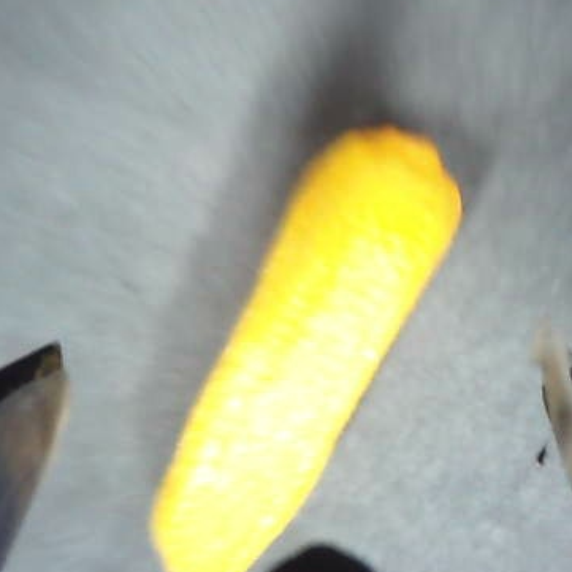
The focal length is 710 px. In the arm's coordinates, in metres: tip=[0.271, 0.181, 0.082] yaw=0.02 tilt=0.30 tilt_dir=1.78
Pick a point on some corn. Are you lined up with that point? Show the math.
Corn: pixel (312, 352)
Spot straight below the gripper: (318, 318)
Offset right in the image ≈ -0.002 m
Offset up in the image ≈ -0.008 m
Image right, in the arm's axes = (cos(yaw), sin(yaw)) = (cos(0.02), sin(0.02)) = (1.000, 0.020)
Image up, in the arm's axes = (-sin(yaw), cos(yaw)) = (-0.020, 1.000)
Move = offset right × image right + offset up × image up = -0.002 × (1.000, 0.020) + (-0.008) × (-0.020, 1.000) = (-0.002, -0.008) m
Target = tip + move = (0.271, 0.181) + (-0.002, -0.008) = (0.269, 0.173) m
Distance to move = √((-0.002)² + (-0.008)²) = 0.008 m
Lined up (within 0.02 m)? 0.008 < 0.02, so yes
